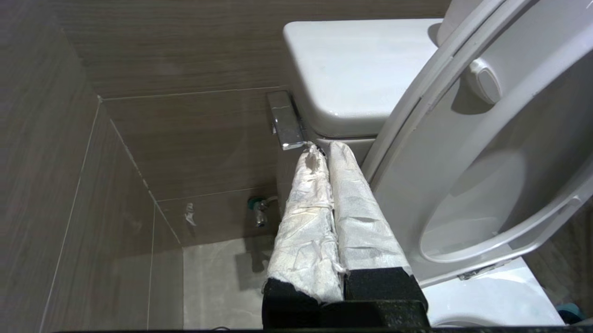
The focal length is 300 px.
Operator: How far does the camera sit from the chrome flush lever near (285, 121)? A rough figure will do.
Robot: The chrome flush lever near (285, 121) sits about 12 in away.
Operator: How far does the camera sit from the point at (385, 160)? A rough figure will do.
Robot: The point at (385, 160) sits about 10 in away.
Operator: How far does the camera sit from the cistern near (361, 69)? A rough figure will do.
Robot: The cistern near (361, 69) sits about 12 in away.
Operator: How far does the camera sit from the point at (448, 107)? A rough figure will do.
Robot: The point at (448, 107) sits about 9 in away.
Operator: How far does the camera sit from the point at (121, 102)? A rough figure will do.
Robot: The point at (121, 102) sits about 20 in away.
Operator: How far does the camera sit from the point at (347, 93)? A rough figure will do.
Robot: The point at (347, 93) sits about 11 in away.
